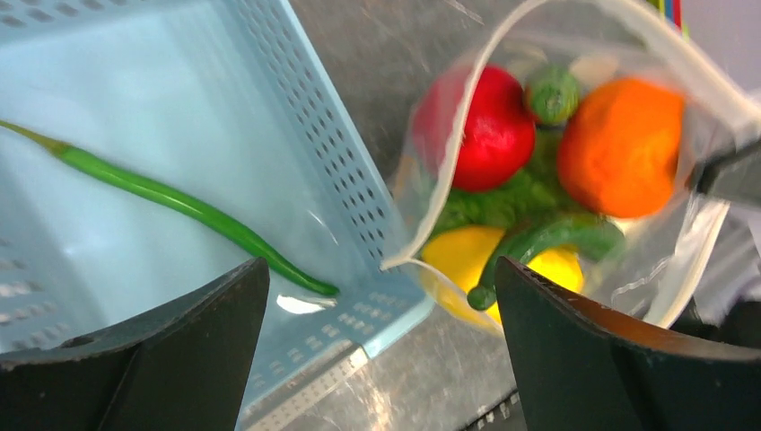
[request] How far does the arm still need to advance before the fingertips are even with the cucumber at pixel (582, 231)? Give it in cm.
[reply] 3.6 cm
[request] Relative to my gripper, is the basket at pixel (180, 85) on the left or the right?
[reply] Left
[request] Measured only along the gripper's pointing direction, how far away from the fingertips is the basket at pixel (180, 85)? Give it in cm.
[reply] 17.9 cm
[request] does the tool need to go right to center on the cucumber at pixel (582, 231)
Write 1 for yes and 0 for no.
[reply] 1
